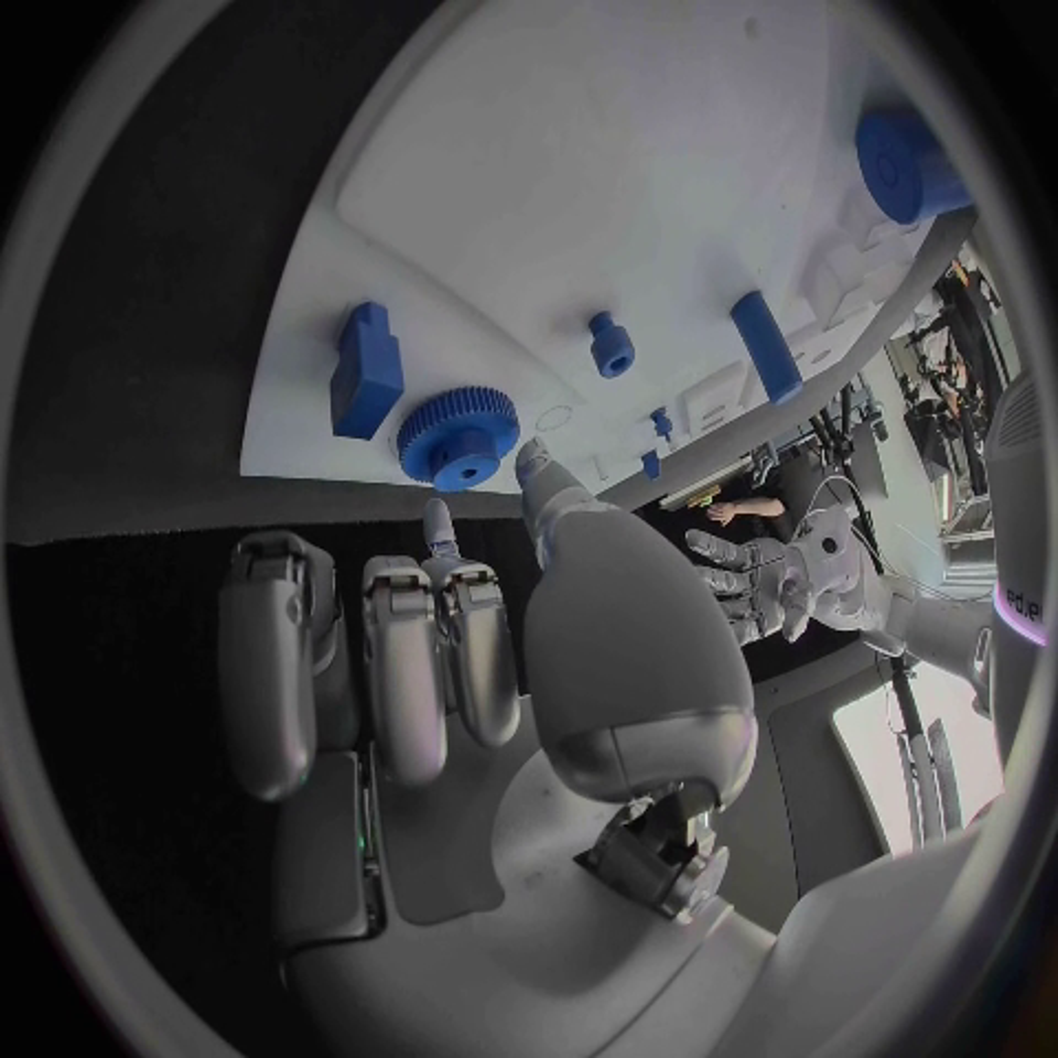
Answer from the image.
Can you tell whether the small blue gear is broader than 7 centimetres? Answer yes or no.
No

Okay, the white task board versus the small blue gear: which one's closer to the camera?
The white task board

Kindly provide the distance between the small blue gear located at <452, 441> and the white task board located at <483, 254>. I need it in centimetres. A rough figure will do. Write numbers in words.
Seven centimetres

